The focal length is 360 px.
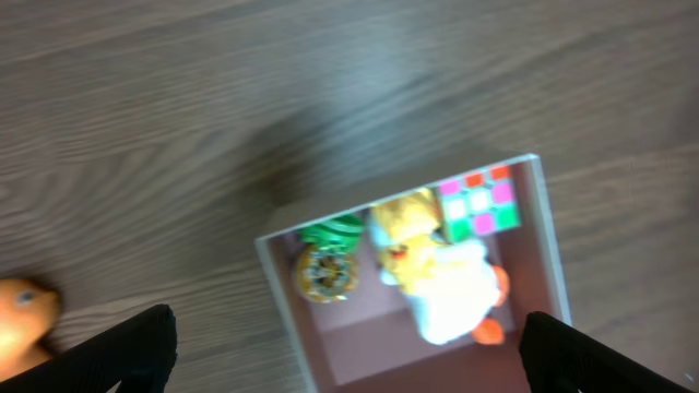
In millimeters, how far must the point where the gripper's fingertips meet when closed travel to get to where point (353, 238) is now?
183

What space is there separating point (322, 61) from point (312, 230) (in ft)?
0.464

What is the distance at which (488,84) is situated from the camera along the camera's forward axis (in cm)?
30.9

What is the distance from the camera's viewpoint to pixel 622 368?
2.51 inches

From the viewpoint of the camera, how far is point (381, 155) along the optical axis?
0.313 m

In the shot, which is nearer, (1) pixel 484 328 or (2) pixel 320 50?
(2) pixel 320 50

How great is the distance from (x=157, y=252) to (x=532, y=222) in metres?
0.311

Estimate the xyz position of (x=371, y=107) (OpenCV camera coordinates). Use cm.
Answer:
(1.9, -7.8, 30.6)

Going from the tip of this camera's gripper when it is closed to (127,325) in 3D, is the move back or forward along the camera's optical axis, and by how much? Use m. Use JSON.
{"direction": "back", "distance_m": 0.018}

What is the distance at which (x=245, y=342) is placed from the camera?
0.335 metres

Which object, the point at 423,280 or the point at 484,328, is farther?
the point at 484,328

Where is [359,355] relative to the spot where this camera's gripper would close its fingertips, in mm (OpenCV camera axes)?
(10, 120, 250)

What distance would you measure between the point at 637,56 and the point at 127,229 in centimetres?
47.7

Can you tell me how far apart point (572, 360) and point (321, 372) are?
25.6cm

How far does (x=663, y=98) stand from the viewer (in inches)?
12.67

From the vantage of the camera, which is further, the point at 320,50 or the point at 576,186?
the point at 576,186

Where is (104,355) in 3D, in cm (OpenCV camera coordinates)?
(-4.8, 3.1, 6.8)

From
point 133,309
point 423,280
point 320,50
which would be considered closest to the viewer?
point 423,280

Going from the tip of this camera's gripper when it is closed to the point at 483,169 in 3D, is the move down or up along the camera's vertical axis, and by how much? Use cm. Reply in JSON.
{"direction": "up", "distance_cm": 5.2}

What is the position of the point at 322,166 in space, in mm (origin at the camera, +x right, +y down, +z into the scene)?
(-24, -27, 312)

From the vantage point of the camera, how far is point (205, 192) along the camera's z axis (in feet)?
1.011

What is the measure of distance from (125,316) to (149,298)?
0.029 m

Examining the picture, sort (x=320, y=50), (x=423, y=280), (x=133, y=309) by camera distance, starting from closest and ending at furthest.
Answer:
(x=423, y=280) → (x=320, y=50) → (x=133, y=309)

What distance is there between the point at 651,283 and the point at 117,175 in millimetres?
517

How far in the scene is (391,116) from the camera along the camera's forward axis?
1.011 ft

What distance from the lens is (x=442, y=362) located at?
0.339m

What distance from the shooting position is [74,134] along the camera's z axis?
0.959ft
